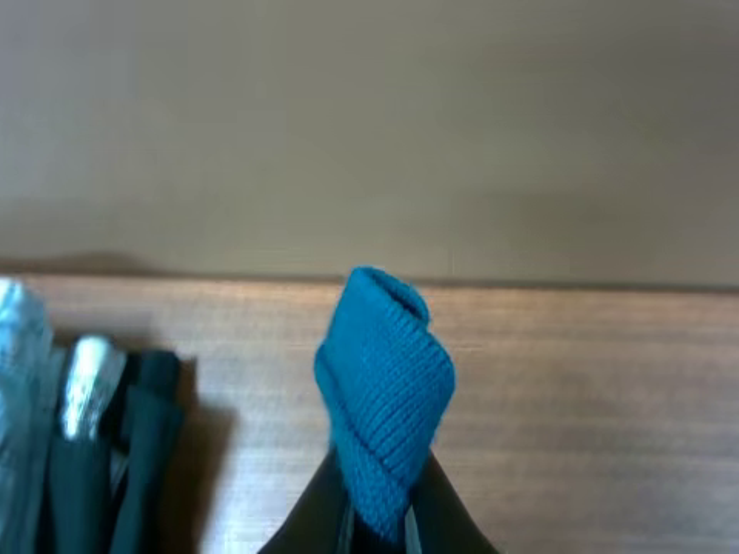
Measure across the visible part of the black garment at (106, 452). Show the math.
Physical span ≈ 5.5 cm
Edges: (52, 445), (166, 461)
Span in pixels = √((166 - 52)² + (461 - 445)²) = 115 px
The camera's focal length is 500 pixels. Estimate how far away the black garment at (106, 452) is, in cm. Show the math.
Distance from the camera = focal length × physical span / span in pixels = 500 × 5.5 / 115 = 23.9 cm
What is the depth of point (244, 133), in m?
0.185
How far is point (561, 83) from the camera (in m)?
0.154
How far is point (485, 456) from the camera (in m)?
0.270
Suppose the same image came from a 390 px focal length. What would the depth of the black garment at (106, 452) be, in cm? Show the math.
Distance from the camera = focal length × physical span / span in pixels = 390 × 5.5 / 115 = 18.7 cm
